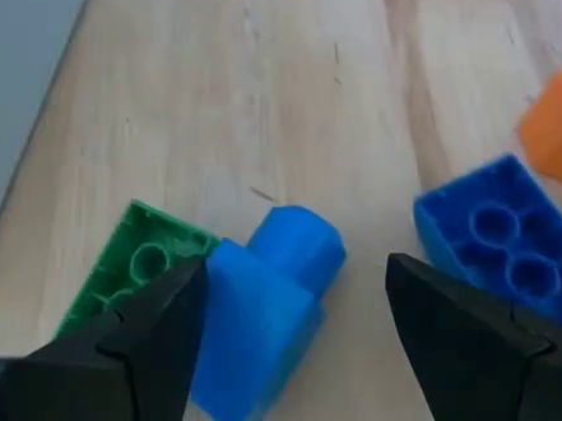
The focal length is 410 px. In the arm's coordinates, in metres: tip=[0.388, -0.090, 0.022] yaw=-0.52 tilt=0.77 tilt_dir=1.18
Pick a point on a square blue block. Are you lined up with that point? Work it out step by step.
Square blue block: at (520, 255)
Going straight down, the gripper lands at: (294, 273)
Gap right in the image: about 0.062 m
Gap up in the image: about 0.003 m
Image right, in the arm's axes = (cos(yaw), sin(yaw)) = (cos(-0.52), sin(-0.52)) = (0.868, -0.497)
Image up, in the arm's axes = (-sin(yaw), cos(yaw)) = (0.497, 0.868)
Move = gap right * image right + gap up * image up = 0.062 * (0.868, -0.497) + 0.003 * (0.497, 0.868) = (0.055, -0.028) m
Goal = tip + move = (0.388, -0.090) + (0.055, -0.028) = (0.443, -0.118) m
Distance to move = sqrt(0.055^2 + (-0.028)^2) = 0.062 m
Lined up (within 0.02 m)? 0.062 >= 0.02, so no
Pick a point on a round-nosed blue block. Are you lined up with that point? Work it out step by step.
Round-nosed blue block: at (272, 287)
Going straight down, the gripper lands at: (294, 273)
Gap right in the image: about -0.006 m
Gap up in the image: about -0.005 m
Image right, in the arm's axes = (cos(yaw), sin(yaw)) = (cos(-0.52), sin(-0.52)) = (0.868, -0.497)
Image up, in the arm's axes = (-sin(yaw), cos(yaw)) = (0.497, 0.868)
Move = gap right * image right + gap up * image up = -0.006 * (0.868, -0.497) + (-0.005) * (0.497, 0.868) = (-0.008, -0.001) m
Goal = tip + move = (0.388, -0.090) + (-0.008, -0.001) = (0.380, -0.091) m
Distance to move = sqrt((-0.008)^2 + (-0.001)^2) = 0.008 m
Lined up (within 0.02 m)? 0.008 < 0.02, so yes
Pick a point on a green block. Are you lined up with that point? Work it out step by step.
Green block: at (131, 268)
Going straight down, the gripper lands at: (294, 273)
Gap right in the image: about -0.051 m
Gap up in the image: about 0.004 m
Image right, in the arm's axes = (cos(yaw), sin(yaw)) = (cos(-0.52), sin(-0.52)) = (0.868, -0.497)
Image up, in the arm's axes = (-sin(yaw), cos(yaw)) = (0.497, 0.868)
Move = gap right * image right + gap up * image up = -0.051 * (0.868, -0.497) + 0.004 * (0.497, 0.868) = (-0.042, 0.029) m
Goal = tip + move = (0.388, -0.090) + (-0.042, 0.029) = (0.346, -0.061) m
Distance to move = sqrt((-0.042)^2 + 0.029^2) = 0.051 m
Lined up (within 0.02 m)? 0.051 >= 0.02, so no
